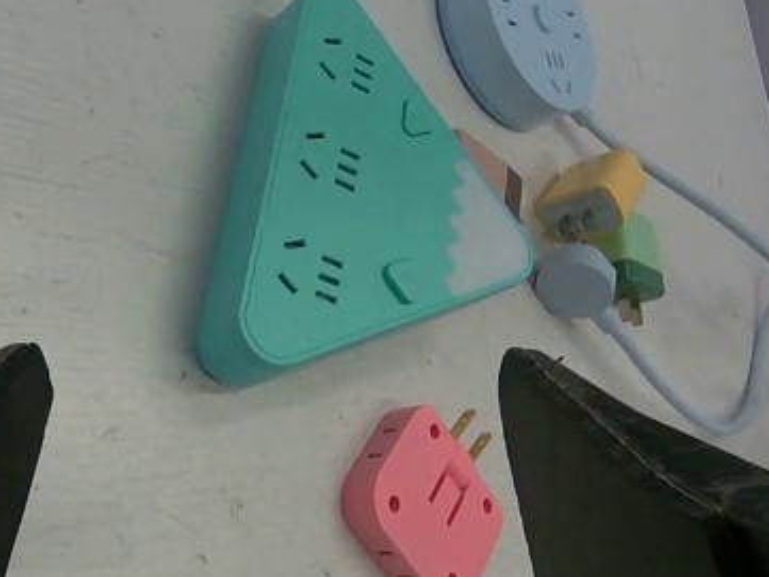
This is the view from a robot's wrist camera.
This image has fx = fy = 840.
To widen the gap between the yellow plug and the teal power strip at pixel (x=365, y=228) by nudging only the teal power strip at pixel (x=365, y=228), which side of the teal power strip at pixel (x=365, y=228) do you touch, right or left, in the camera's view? Right
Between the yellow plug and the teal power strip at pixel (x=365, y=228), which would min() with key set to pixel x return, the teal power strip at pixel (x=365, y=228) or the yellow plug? The teal power strip
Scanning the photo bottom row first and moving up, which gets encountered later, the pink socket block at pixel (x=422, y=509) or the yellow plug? The yellow plug
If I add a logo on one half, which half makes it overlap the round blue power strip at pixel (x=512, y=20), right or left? Right
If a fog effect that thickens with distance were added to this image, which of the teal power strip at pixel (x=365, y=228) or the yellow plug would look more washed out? The yellow plug
